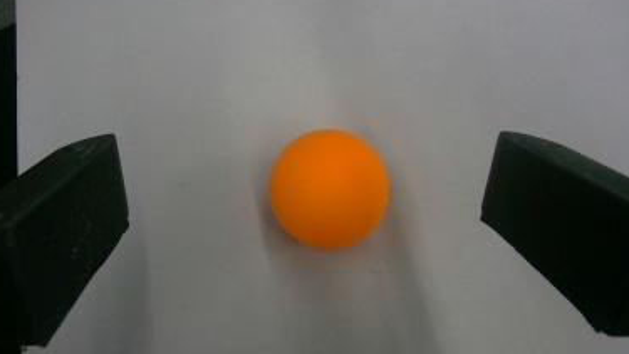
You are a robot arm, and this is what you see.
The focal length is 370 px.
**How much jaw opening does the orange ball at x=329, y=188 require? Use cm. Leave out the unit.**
3.8

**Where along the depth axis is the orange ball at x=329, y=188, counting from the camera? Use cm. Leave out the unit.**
11.2

